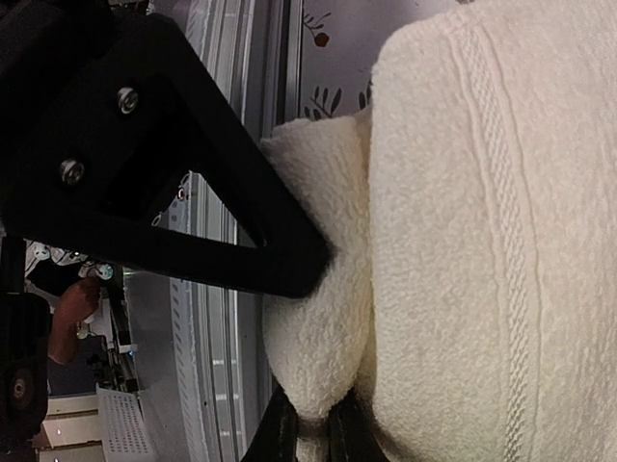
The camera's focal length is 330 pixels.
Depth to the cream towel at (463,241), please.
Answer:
62 mm
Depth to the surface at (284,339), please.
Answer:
81 mm
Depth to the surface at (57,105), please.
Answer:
54 mm
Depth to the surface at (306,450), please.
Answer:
77 mm
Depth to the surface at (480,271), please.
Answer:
60 mm
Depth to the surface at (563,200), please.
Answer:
49 mm
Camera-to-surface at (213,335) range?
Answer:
188 mm
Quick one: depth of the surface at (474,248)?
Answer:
61 mm
